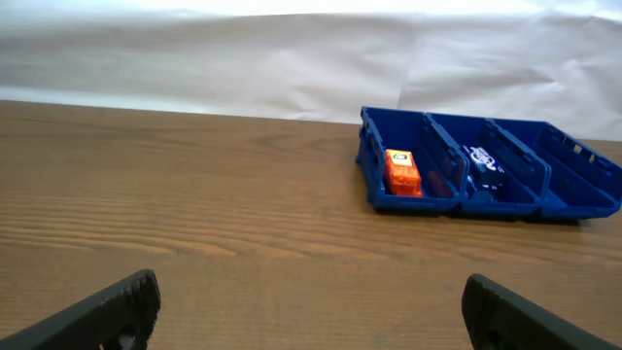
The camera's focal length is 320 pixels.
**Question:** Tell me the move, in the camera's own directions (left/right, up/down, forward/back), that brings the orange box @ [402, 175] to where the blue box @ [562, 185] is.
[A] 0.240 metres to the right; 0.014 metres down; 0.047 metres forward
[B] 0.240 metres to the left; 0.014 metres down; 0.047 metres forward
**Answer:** [A] 0.240 metres to the right; 0.014 metres down; 0.047 metres forward

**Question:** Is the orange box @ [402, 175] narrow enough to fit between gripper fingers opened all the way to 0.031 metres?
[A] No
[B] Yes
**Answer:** [A] No

